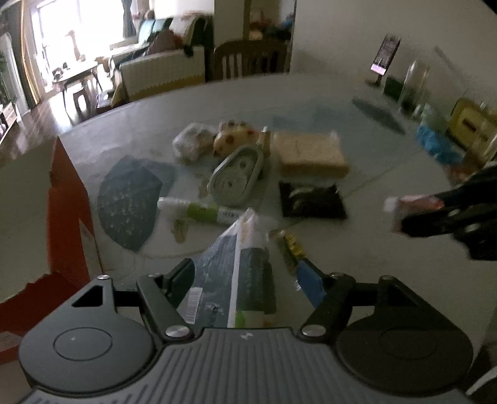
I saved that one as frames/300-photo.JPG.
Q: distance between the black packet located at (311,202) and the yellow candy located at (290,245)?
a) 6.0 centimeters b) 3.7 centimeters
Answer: a) 6.0 centimeters
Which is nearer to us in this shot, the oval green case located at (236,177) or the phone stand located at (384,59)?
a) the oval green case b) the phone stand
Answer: a) the oval green case
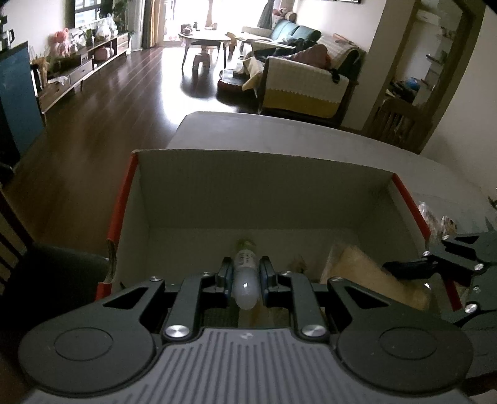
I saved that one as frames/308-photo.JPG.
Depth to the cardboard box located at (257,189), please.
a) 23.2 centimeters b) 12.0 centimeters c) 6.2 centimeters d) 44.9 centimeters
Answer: a) 23.2 centimeters
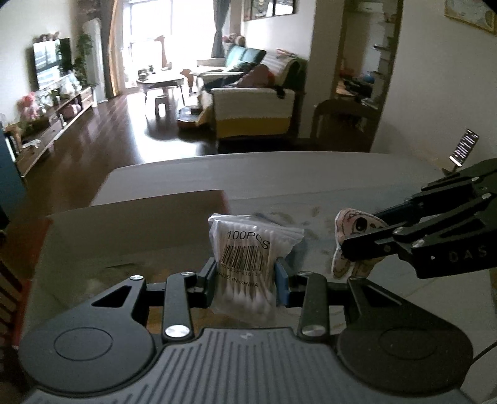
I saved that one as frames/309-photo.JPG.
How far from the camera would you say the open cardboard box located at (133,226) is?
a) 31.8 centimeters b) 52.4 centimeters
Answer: a) 31.8 centimeters
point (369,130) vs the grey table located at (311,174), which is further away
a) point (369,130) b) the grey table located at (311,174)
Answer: a) point (369,130)
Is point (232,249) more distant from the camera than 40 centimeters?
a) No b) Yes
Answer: a) No
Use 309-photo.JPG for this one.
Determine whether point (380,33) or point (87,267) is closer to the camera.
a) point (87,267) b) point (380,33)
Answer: a) point (87,267)
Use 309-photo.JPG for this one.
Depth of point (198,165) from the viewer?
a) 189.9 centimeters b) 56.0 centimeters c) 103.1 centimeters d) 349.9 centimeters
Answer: b) 56.0 centimeters
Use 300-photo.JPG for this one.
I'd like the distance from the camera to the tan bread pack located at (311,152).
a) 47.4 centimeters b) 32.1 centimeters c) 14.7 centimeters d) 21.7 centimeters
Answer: b) 32.1 centimeters
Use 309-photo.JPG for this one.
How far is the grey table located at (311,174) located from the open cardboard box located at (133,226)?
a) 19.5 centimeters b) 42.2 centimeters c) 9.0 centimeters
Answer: b) 42.2 centimeters
